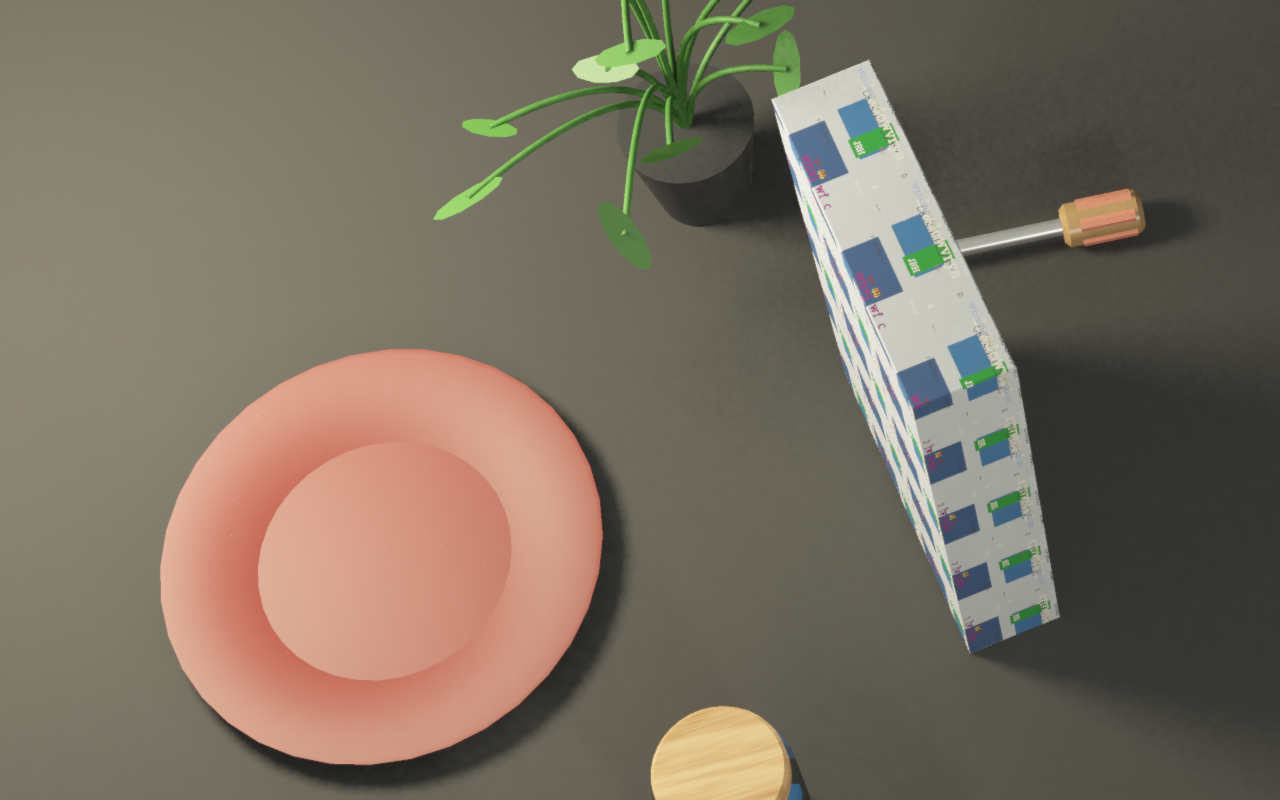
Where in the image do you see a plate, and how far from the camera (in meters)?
(381, 556), 1.981 meters

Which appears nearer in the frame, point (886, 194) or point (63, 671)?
point (886, 194)

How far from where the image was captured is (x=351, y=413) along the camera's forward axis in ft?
6.625

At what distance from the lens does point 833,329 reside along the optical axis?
1.937 m

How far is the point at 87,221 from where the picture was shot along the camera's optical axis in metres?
2.124

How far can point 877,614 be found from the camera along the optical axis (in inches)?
75.43

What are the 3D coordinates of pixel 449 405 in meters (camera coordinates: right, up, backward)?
(-0.110, -0.003, -2.009)

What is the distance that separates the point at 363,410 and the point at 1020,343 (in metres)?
0.382

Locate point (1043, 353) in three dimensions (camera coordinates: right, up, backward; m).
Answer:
(0.229, 0.026, -1.970)

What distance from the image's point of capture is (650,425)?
1.993 m

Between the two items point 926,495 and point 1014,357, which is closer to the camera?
point 926,495

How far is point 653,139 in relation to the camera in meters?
1.994

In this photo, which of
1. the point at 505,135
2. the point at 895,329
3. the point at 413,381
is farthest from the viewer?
the point at 413,381

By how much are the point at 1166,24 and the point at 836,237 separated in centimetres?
45.6

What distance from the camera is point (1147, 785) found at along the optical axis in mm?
1845

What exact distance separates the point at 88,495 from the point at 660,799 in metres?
0.456

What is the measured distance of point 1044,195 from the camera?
6.612 feet

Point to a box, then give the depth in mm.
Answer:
(921,354), 1642 mm

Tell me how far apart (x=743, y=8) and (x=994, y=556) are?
1.201ft
